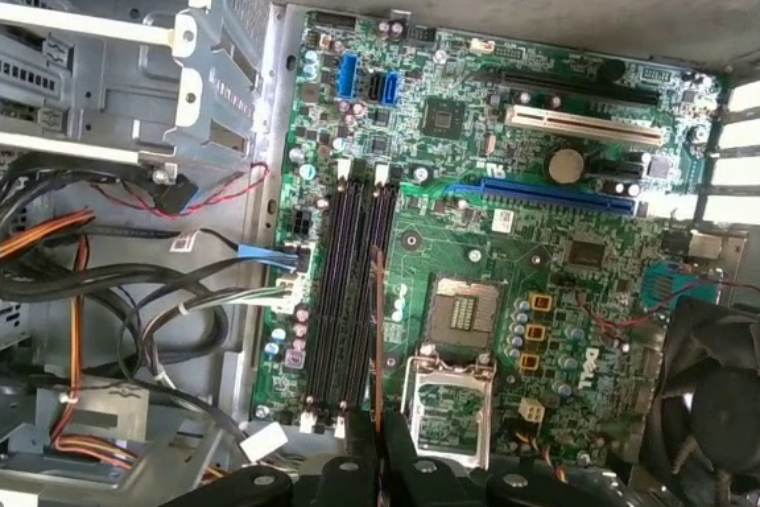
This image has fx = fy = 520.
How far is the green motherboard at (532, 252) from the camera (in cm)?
29.5
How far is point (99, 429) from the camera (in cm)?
28.0
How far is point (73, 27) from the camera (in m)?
0.161
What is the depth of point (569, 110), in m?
0.296
